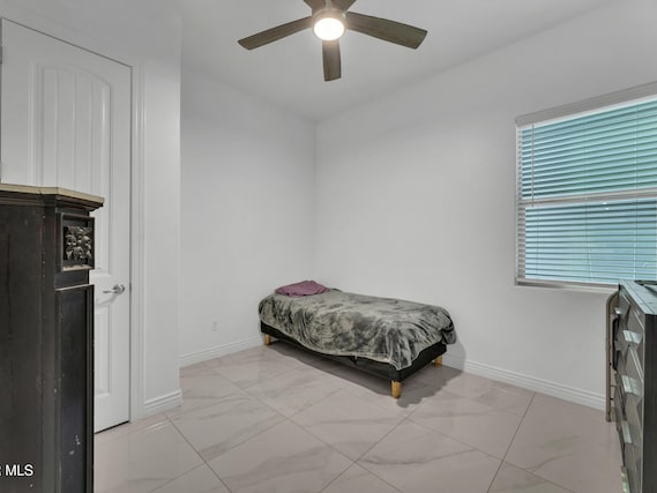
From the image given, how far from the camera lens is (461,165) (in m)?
2.90

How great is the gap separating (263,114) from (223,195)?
1.15 meters

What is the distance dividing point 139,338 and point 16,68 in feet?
5.61

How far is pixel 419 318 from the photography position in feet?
8.62

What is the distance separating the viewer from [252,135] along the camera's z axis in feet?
11.4

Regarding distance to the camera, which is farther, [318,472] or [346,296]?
[346,296]

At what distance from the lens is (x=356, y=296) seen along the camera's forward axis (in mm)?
3522

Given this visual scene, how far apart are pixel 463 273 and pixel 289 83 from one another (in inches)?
104

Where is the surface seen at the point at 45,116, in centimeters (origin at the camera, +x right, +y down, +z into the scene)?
(-162, -75, 169)

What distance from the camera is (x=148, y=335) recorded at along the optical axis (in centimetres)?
211

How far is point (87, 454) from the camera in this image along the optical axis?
855mm

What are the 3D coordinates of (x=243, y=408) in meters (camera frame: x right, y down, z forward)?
(-0.63, 1.18, 2.20)

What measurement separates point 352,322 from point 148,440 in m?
1.64

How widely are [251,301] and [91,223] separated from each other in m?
2.69

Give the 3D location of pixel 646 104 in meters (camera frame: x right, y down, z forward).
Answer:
(2.17, -0.97, 2.11)

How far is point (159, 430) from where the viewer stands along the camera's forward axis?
1929mm

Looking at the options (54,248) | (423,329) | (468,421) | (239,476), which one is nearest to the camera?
(54,248)

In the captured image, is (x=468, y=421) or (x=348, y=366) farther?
(x=348, y=366)

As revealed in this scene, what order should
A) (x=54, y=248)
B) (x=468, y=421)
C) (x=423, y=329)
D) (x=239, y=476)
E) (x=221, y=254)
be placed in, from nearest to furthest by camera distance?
(x=54, y=248) < (x=239, y=476) < (x=468, y=421) < (x=423, y=329) < (x=221, y=254)

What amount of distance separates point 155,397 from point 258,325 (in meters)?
1.48

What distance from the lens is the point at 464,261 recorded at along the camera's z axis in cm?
289

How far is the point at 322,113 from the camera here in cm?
398

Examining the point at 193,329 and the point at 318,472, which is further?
the point at 193,329
